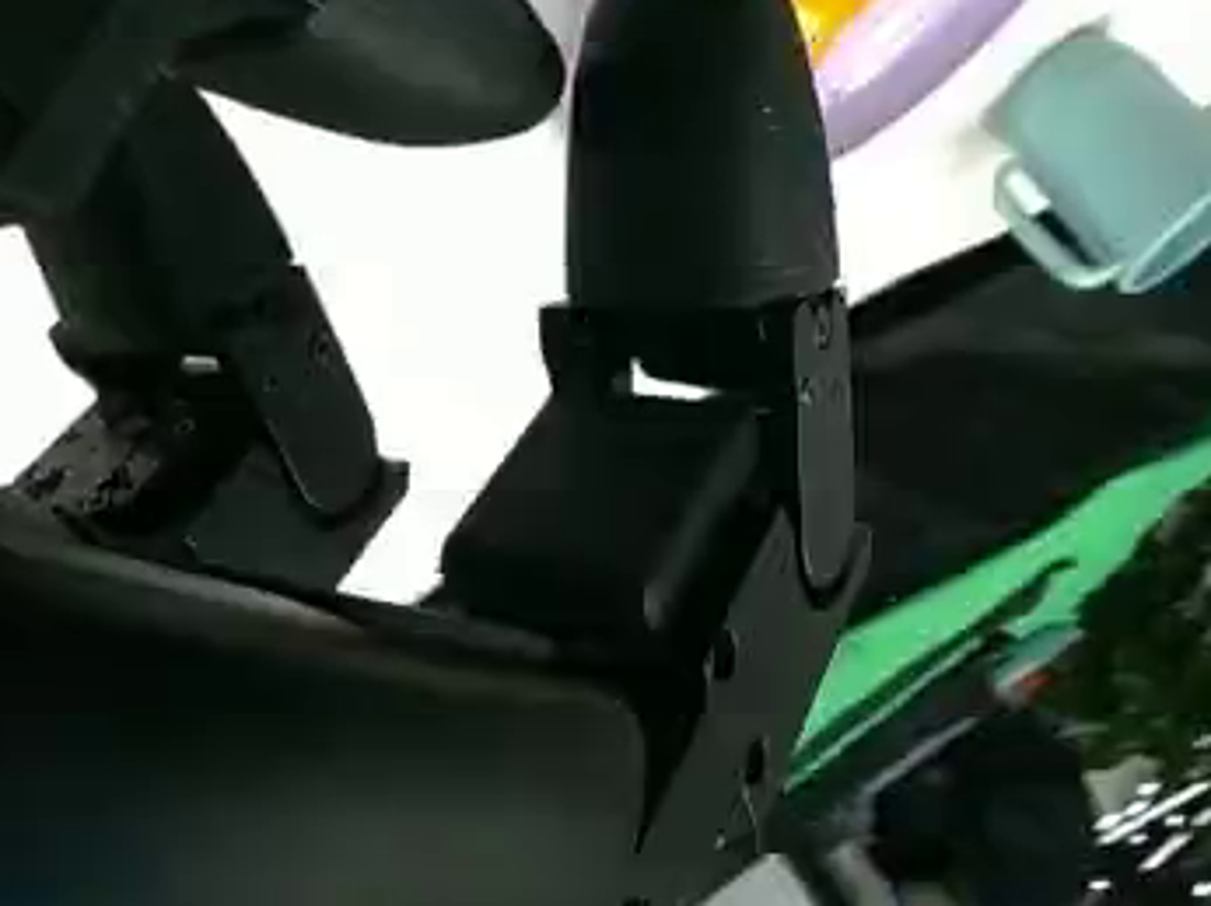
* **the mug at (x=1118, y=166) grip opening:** 112 mm.
